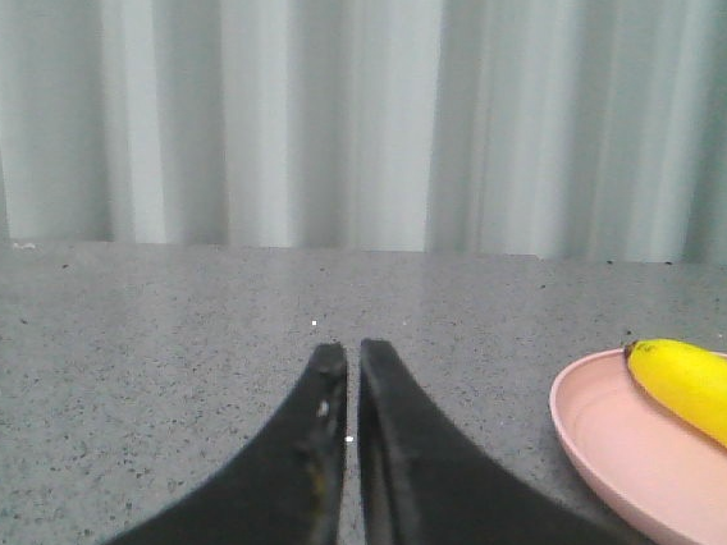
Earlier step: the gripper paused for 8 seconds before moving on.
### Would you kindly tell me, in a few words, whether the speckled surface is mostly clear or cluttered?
Mostly clear

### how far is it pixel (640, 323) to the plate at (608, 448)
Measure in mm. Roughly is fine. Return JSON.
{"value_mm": 213}

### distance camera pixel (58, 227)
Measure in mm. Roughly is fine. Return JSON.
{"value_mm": 735}

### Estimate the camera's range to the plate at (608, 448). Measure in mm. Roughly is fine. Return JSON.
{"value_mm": 360}

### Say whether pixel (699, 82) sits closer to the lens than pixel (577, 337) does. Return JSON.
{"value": false}

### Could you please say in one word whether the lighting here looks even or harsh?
Even

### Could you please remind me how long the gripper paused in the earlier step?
The gripper paused for 8 seconds.

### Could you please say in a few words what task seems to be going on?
Putting a banana-like item on a plate

